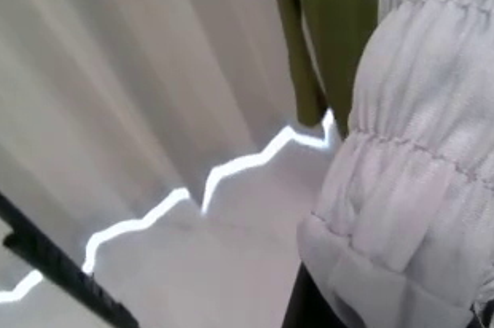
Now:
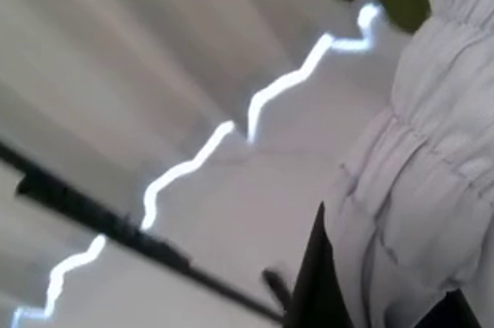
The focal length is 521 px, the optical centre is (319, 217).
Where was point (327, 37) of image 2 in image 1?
[289, 130]
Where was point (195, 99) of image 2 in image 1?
[158, 164]
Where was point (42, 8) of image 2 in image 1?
[35, 58]
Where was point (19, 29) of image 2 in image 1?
[8, 72]
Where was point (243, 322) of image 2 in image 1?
out of view
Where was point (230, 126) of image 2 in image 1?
[184, 193]
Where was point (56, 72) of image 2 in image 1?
[32, 115]
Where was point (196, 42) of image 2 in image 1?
[171, 113]
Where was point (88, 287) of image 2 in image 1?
[5, 326]
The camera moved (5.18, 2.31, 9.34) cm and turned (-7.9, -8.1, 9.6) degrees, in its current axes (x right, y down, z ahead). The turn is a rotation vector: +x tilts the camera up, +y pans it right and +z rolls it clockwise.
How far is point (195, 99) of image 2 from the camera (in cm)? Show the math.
In image 1: (158, 164)
Lens distortion: small
Without the rotation = (158, 164) rotated by (7.9, 8.1, -9.6) degrees = (221, 115)
Disparity in x = 221 - 195 = 26 px
Pixels from centre = 221 - 319 = -98 px
Depth = (focal length * move right - pixels from centre * move ahead) / disparity = (521 * 5.18 - (-98) * 9.34) / 26 = (2698.78 - (-915.32)) / 26 = 3614.1 / 26 = 139.0 cm
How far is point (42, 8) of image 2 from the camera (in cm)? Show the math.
In image 1: (35, 58)
Lens distortion: small
Without the rotation = (35, 58) rotated by (7.9, 8.1, -9.6) degrees = (87, 33)
Disparity in x = 87 - 42 = 45 px
Pixels from centre = 87 - 319 = -232 px
Depth = (focal length * move right - pixels from centre * move ahead) / disparity = (521 * 5.18 - (-232) * 9.34) / 45 = (2698.78 - (-2166.88)) / 45 = 4865.66 / 45 = 108.1 cm
